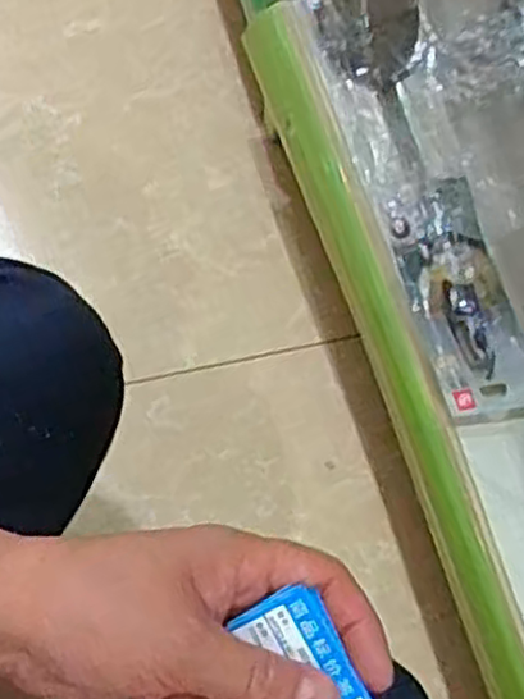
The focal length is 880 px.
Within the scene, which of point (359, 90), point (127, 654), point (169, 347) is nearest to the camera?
point (127, 654)

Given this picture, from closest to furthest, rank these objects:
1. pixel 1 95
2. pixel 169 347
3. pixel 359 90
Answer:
1. pixel 359 90
2. pixel 169 347
3. pixel 1 95

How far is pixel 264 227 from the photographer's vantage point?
941 mm

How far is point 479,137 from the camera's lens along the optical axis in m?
0.766

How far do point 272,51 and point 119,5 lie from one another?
297 mm

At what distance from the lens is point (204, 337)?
87.1 cm

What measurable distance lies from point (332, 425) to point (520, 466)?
0.216 m

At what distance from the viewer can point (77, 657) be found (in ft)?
0.819

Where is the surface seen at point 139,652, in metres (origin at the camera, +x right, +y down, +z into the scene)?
(-0.036, 0.090, 0.250)

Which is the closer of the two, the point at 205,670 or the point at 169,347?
the point at 205,670

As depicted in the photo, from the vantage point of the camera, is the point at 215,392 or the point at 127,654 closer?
the point at 127,654

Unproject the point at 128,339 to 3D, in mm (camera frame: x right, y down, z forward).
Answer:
(-130, -7, 851)

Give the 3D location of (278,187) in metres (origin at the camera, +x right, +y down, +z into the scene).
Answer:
(0.012, -0.162, 0.963)

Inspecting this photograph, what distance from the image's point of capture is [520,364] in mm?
680

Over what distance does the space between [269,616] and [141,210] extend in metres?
0.684

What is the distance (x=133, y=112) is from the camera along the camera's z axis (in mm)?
967

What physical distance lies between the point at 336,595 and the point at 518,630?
387mm

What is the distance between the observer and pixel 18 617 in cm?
25.1

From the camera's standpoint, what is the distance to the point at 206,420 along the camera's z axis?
822 mm

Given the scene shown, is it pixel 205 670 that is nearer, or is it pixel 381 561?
pixel 205 670

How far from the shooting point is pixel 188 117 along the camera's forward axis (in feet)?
3.194

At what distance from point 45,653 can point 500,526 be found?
46.4cm

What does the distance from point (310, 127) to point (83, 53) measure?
34.8cm
